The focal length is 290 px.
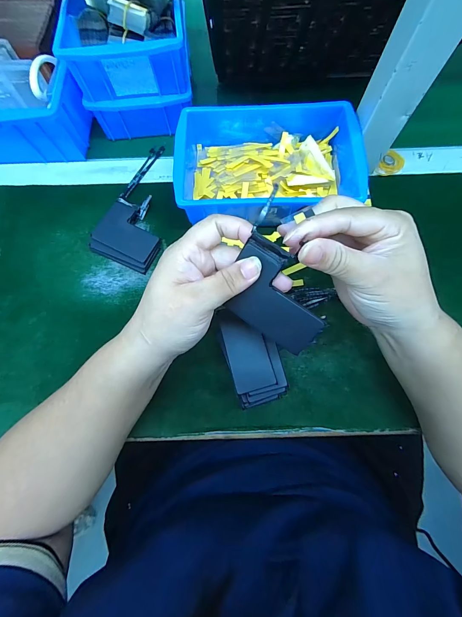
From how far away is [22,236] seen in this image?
0.35m

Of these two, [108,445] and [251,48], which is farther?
[251,48]

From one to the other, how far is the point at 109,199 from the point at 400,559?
1.467 feet

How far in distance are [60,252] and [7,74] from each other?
22.8 cm

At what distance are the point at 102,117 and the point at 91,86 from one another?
4.3 cm

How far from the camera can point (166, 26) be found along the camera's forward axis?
292 mm

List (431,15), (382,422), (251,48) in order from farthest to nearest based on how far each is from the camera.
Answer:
(251,48)
(382,422)
(431,15)

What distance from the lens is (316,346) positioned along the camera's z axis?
31.0 centimetres

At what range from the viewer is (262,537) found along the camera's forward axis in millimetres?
245

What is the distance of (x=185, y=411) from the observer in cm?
30.1

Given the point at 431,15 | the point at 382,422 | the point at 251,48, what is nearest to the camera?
the point at 431,15

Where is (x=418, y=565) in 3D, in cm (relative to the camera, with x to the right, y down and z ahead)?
(13.7, 18.4, 23.5)

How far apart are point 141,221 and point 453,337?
33.0 cm

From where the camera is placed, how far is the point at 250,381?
260 mm

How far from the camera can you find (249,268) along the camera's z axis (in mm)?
194

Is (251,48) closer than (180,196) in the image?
No

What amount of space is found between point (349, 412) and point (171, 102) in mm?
401

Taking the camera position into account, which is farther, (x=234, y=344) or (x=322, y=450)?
(x=322, y=450)

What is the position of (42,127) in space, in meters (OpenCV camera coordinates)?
(-0.223, -0.215, 0.319)

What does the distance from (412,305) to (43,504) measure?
0.29 metres

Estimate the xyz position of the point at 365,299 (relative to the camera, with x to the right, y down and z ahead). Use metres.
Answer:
(0.087, -0.007, 0.188)

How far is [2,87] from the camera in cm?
32.3

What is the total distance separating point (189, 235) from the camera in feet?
0.63
